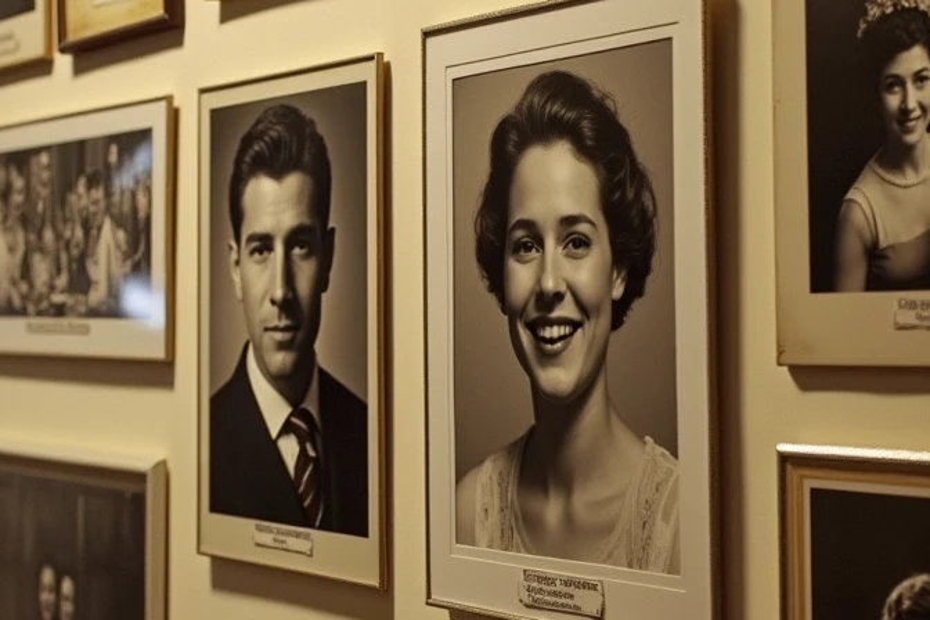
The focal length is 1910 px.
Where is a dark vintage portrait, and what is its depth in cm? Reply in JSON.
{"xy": [292, 313], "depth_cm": 121.7}
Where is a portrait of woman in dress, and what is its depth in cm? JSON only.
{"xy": [565, 334], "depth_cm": 105.9}
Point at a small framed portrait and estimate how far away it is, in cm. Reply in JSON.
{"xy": [577, 318], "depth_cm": 105.4}
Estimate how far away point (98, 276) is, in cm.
136.9
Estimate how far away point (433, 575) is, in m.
1.119
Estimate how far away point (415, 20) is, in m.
1.150
